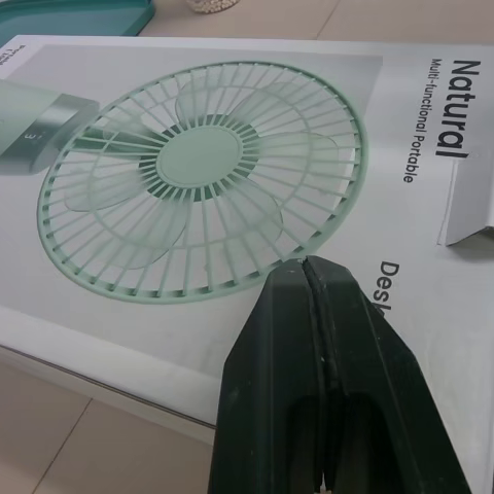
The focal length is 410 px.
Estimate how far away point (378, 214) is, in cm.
11.9
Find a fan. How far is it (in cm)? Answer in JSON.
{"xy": [218, 172], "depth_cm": 13.7}
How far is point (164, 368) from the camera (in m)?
0.101
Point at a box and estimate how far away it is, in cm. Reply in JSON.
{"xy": [125, 226], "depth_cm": 13.0}
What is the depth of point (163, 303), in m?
0.112
